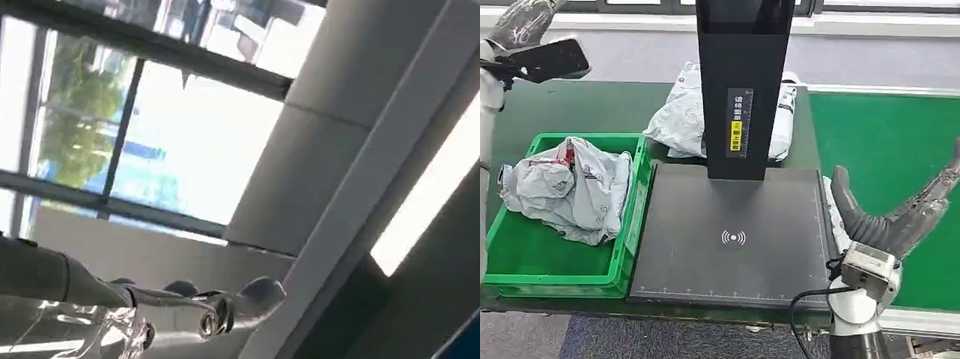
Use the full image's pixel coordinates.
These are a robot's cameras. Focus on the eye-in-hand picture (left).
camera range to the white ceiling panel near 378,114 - 316 cm
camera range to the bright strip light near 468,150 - 195 cm
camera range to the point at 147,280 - 346 cm
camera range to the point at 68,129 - 294 cm
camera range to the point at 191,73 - 288 cm
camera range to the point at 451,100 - 304 cm
